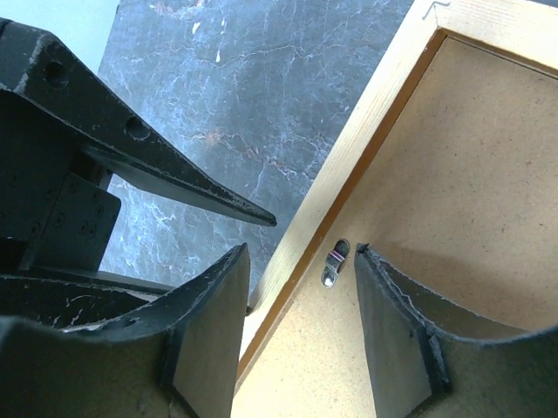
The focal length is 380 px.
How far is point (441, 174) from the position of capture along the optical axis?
0.131m

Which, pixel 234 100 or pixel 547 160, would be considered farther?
pixel 234 100

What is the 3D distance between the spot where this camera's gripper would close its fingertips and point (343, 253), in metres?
0.022

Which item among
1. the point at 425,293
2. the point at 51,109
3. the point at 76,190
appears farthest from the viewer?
the point at 76,190

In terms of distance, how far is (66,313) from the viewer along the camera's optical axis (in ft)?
0.428

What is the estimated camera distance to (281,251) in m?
0.176

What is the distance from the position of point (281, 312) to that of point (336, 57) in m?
0.128

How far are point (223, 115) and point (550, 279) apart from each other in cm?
20.7

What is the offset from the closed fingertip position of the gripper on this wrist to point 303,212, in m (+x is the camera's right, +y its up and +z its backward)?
(0.002, 0.016, -0.018)

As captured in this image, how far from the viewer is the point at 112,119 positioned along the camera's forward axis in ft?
0.433

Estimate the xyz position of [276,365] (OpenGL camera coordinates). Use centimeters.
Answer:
(-0.1, -7.8, -18.7)

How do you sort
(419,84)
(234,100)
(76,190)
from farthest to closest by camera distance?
(234,100) → (76,190) → (419,84)

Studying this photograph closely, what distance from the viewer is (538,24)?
0.340 feet

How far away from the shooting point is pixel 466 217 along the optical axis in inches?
4.84

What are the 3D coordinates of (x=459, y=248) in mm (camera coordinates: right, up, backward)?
(62, -14, -124)

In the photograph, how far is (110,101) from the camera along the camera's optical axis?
13.1 centimetres

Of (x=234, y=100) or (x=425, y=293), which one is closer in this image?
(x=425, y=293)

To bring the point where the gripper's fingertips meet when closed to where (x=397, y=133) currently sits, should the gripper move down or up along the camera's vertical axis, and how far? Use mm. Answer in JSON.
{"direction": "up", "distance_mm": 47}

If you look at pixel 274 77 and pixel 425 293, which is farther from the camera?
pixel 274 77

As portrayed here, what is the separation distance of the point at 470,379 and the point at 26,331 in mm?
53

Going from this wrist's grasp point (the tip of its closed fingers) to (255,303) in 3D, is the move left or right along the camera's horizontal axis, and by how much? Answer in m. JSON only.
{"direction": "left", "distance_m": 0.021}

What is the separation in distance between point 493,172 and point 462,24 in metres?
0.050

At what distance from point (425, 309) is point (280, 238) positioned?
12.9cm

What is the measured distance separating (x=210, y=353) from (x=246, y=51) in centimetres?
20.3

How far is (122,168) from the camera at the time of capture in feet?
0.489

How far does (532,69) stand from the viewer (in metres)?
0.110

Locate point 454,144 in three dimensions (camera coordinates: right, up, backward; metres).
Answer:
(0.062, 0.023, -0.128)
